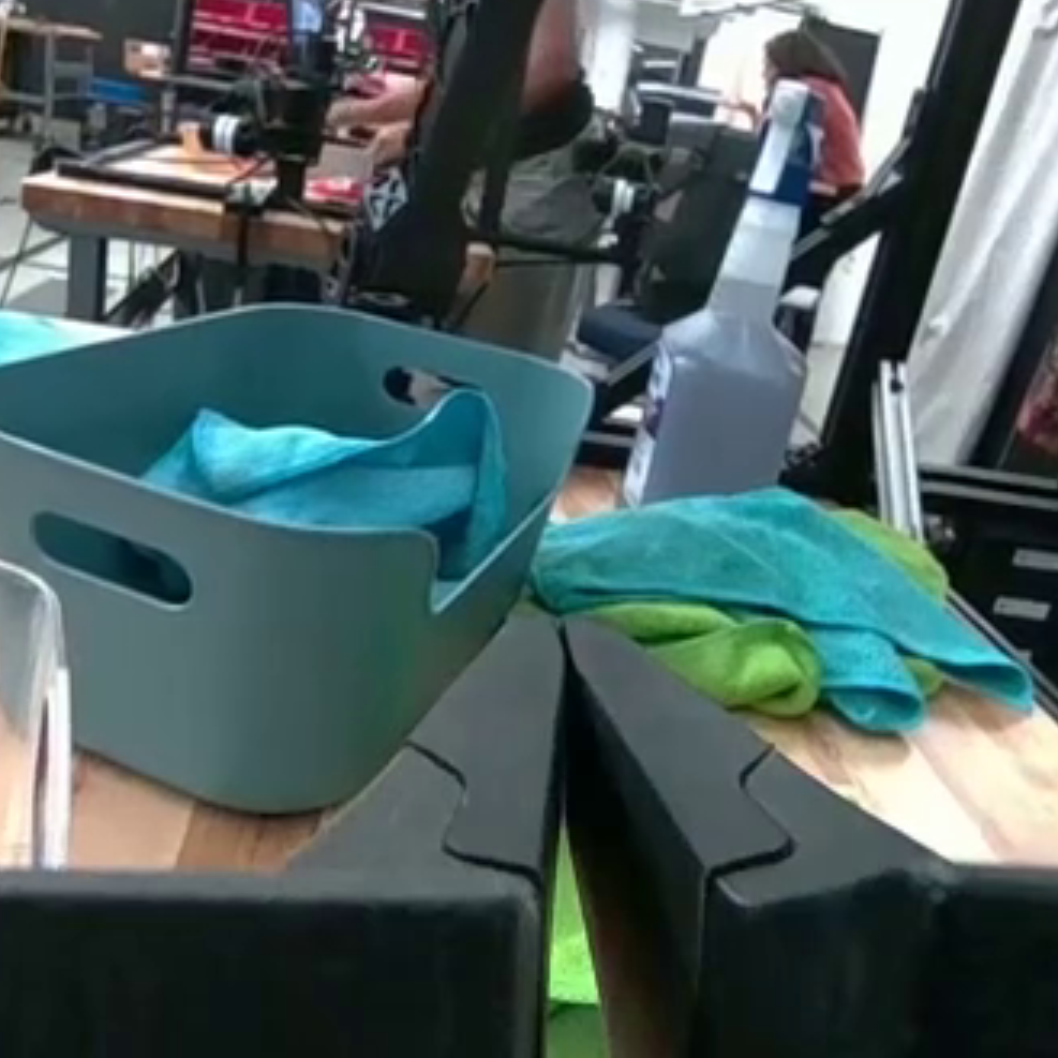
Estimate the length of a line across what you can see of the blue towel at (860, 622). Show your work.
Actual size ≈ 24.4 cm
Edge pixels: (585, 520), (1031, 686)
Apparent size = √((1031 - 585)² + (686 - 520)²) = 476 px
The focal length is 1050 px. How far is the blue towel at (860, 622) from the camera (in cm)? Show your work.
Distance = focal length · actual size / apparent size = 1050 · 24.4 / 476 = 53.8 cm
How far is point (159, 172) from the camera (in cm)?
191.9
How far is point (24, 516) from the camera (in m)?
0.367
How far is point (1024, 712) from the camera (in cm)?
53.4
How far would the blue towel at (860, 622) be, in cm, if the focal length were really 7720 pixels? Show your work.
Distance = focal length · actual size / apparent size = 7720 · 24.4 / 476 = 395.7 cm
